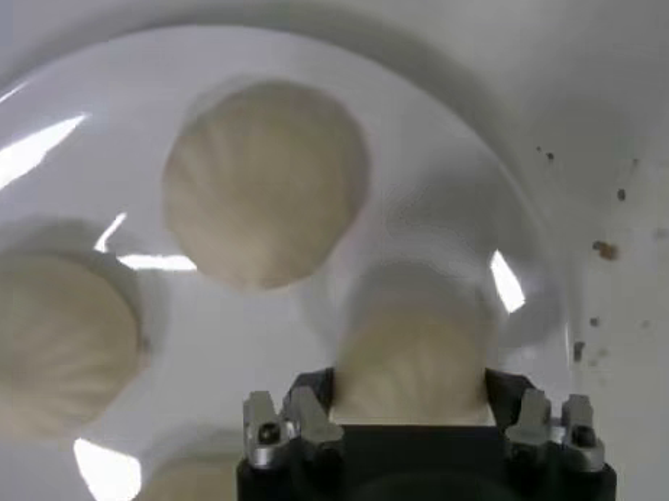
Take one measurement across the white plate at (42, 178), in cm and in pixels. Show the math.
True size ≈ 17.2 cm
Edge pixels: (135, 35), (241, 398)
Size in the image = √((241 − 135)² + (398 − 35)²) = 378 px
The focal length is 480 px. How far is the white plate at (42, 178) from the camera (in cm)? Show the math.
Depth = focal length × true size ÷ size in the image = 480 × 17.2 ÷ 378 = 21.8 cm
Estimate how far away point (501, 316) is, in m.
0.239
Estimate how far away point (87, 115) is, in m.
0.202
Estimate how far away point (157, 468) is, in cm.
24.5
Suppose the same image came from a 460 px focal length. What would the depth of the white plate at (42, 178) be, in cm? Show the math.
Depth = focal length × true size ÷ size in the image = 460 × 17.2 ÷ 378 = 20.9 cm
